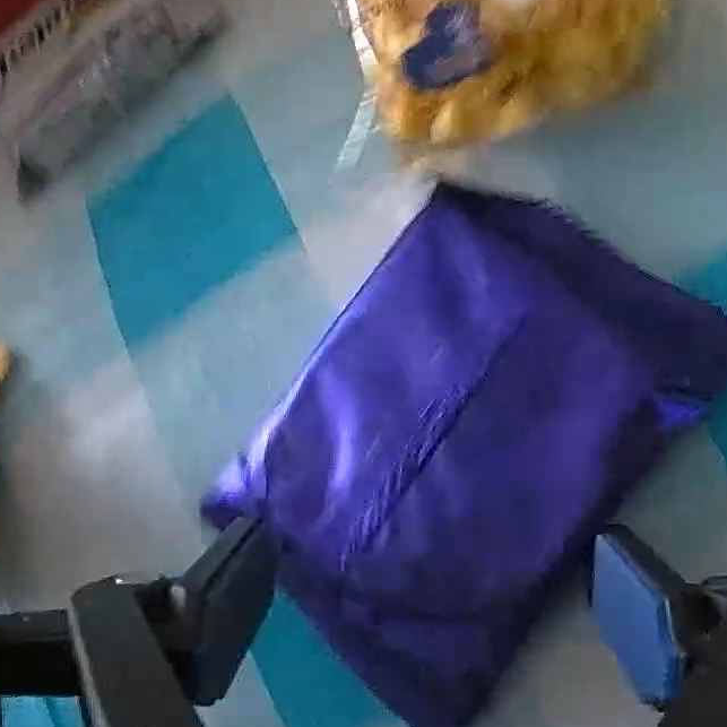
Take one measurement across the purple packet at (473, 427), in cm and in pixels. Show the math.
Physical size ≈ 9.2 cm
Opposite edges: (319, 629), (611, 249)
Apparent size = sqrt((611 - 319)^2 + (629 - 249)^2) = 479 px
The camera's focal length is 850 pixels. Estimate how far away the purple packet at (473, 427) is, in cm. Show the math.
Depth = focal length * physical size / apparent size = 850 * 9.2 / 479 = 16.3 cm
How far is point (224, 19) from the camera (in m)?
0.231
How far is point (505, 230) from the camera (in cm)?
17.0
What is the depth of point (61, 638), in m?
0.085
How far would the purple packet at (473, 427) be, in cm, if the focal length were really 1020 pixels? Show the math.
Depth = focal length * physical size / apparent size = 1020 * 9.2 / 479 = 19.6 cm
